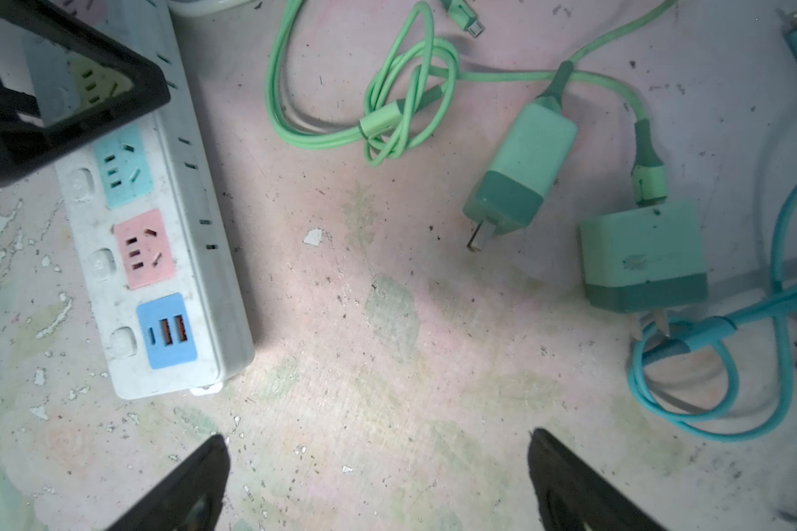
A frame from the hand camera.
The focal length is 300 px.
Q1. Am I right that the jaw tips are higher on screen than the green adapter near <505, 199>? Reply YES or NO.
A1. NO

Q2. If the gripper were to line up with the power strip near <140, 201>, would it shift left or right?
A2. left

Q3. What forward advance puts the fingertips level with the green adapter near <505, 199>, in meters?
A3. about 0.068 m

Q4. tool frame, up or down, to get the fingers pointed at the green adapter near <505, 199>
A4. up

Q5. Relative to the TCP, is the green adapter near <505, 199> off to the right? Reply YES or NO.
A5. YES

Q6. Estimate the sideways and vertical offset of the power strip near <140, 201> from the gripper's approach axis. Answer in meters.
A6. left: 0.122 m / up: 0.048 m

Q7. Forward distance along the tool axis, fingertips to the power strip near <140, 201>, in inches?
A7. about 3.9 in

